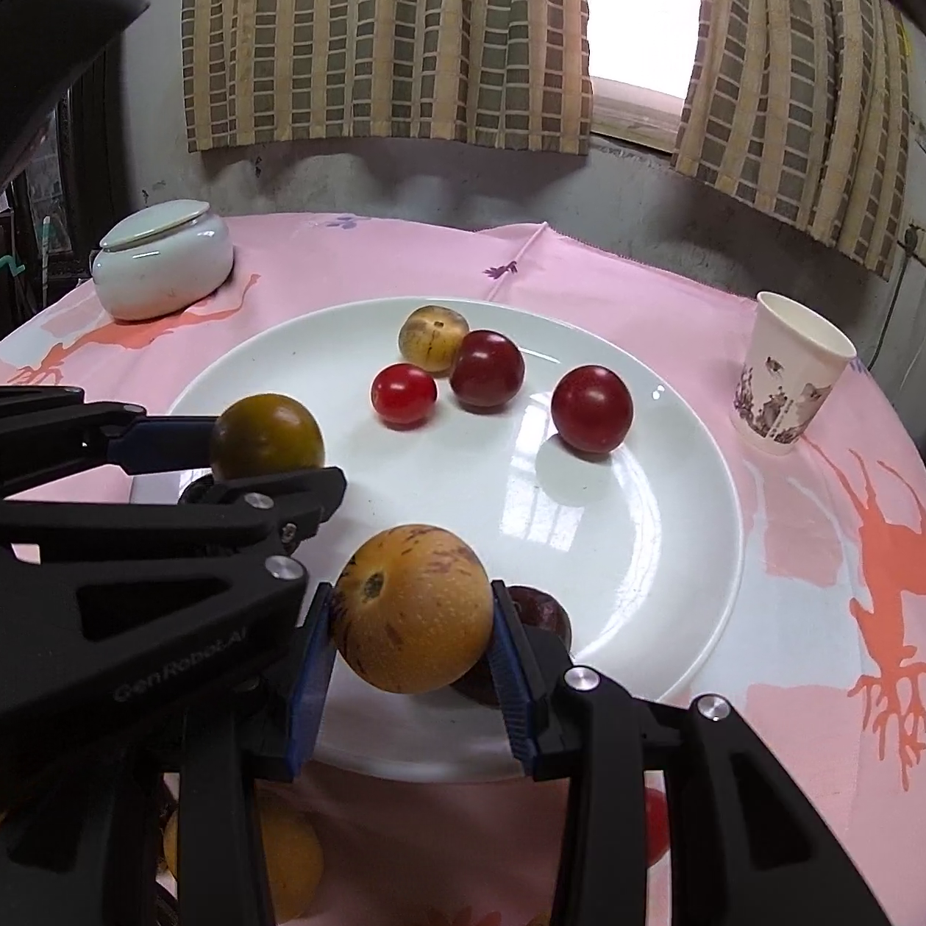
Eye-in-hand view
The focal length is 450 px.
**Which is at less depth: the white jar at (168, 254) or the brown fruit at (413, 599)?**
The brown fruit

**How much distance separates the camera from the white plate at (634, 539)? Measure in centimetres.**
17.4 cm

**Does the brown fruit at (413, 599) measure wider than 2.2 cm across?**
Yes

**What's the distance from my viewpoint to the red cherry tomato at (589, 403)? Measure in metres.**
0.188 m

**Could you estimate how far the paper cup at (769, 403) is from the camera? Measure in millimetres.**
200 mm

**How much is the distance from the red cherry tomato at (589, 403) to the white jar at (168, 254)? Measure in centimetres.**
33.5 cm

